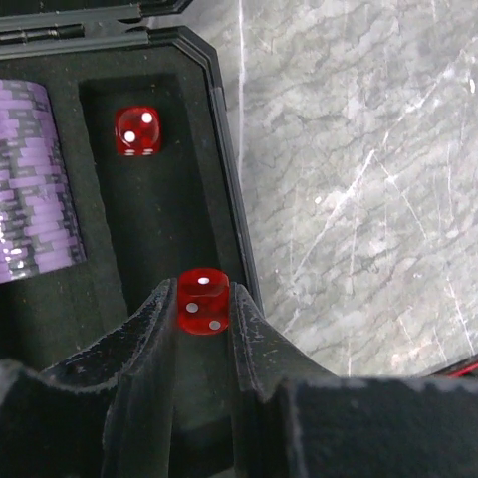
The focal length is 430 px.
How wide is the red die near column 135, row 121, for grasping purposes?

approx. 1.9 centimetres

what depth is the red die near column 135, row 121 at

approx. 17.7 centimetres

